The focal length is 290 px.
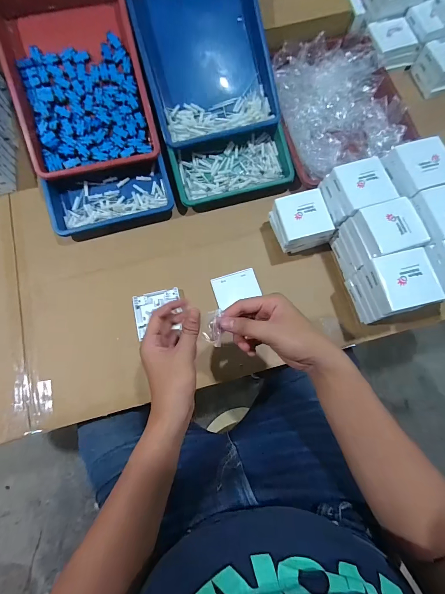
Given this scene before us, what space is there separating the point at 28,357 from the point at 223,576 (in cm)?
46.6

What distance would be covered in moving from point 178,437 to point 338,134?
2.202ft

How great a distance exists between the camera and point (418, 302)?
0.419 metres

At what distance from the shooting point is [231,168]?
604mm

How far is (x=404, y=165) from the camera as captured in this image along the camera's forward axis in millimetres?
454

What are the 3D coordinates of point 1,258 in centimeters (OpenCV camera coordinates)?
(-44.5, -7.7, 57.7)

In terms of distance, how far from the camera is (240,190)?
23.35 inches

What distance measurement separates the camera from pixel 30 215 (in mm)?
597

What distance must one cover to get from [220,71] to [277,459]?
72.0cm

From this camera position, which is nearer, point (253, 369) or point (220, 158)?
point (253, 369)

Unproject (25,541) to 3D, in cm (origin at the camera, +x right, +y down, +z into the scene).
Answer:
(-73.1, 90.6, 106.6)

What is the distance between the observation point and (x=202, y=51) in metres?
0.570

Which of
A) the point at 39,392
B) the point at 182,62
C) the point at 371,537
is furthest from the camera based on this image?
the point at 182,62

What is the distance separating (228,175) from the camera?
60.1 centimetres

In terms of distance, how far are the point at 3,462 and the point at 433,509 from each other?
1414 mm

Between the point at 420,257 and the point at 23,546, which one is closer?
the point at 420,257

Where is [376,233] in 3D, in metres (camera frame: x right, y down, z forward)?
(0.242, -0.099, 0.449)

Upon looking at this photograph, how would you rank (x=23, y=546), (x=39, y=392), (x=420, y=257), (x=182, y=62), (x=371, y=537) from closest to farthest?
(x=371, y=537), (x=420, y=257), (x=39, y=392), (x=182, y=62), (x=23, y=546)

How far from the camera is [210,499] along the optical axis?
0.386m

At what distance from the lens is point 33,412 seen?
50.0cm

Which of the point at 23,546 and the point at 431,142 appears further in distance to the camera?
the point at 23,546

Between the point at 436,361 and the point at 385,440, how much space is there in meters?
1.290

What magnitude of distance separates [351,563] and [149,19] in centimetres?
85.7
